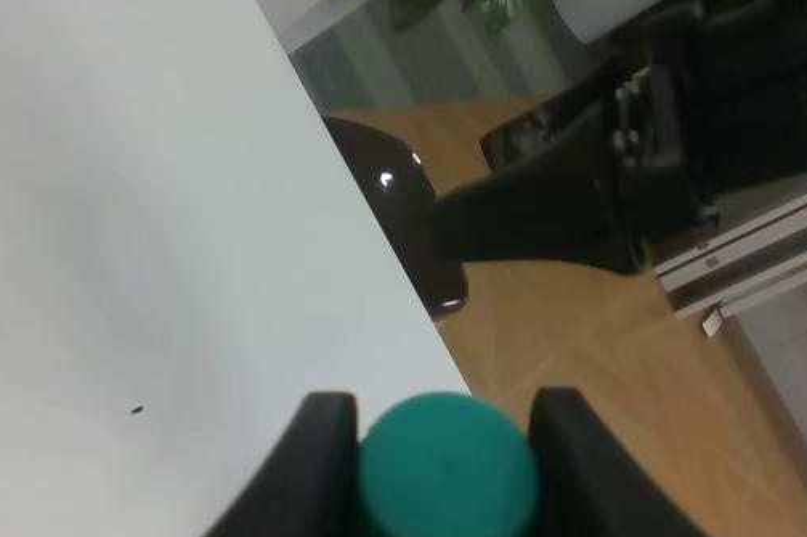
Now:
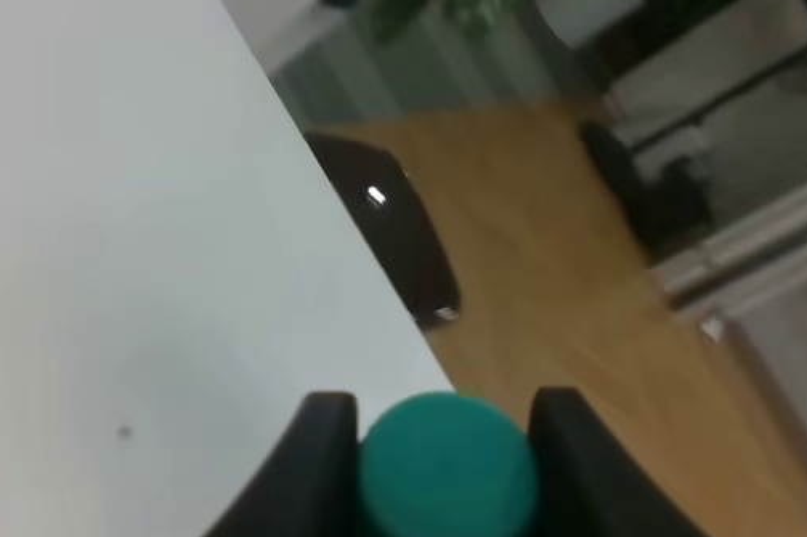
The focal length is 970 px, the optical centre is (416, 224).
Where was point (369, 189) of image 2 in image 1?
[383, 176]
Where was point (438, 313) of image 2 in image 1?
[445, 306]
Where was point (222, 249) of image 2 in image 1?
[245, 238]
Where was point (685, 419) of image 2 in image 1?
[682, 418]
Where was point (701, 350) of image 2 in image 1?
[700, 349]
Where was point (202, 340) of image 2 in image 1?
[224, 329]
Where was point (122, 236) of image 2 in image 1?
[148, 222]
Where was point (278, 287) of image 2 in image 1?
[298, 278]
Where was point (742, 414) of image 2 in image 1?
[738, 415]
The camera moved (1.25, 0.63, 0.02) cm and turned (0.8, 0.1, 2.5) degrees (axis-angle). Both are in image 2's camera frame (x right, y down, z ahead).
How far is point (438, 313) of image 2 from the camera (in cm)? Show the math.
Same point in image 1: (445, 306)
Lens distortion: small
Corrected for the turn = (445, 306) rotated by (-0.8, -0.1, -2.5) degrees = (447, 318)
Disparity in x = 447 − 438 = 9 px, too small to triangulate
Depth by eye ≈ 127.0 cm
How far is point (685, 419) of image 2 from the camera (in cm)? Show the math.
Same point in image 1: (682, 418)
Lens distortion: small
Corrected for the turn = (682, 418) rotated by (-0.8, -0.1, -2.5) degrees = (689, 420)
Disparity in x = 689 − 685 = 4 px, too small to triangulate
Depth by eye ≈ 311.6 cm
